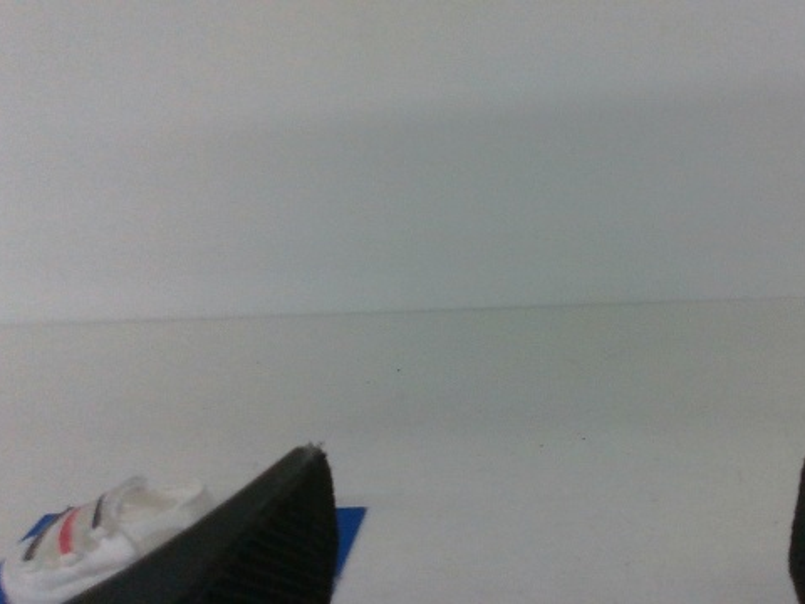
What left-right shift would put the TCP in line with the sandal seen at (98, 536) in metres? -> Measured sideways from the fingers, the position of the sandal seen at (98, 536) is 0.213 meters left.
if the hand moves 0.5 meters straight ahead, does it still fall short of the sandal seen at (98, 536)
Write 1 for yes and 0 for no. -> 0
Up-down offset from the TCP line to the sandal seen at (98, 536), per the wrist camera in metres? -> In the eye-in-hand camera, the up/down gap between the gripper's aim and the sandal seen at (98, 536) is 0.162 meters down.
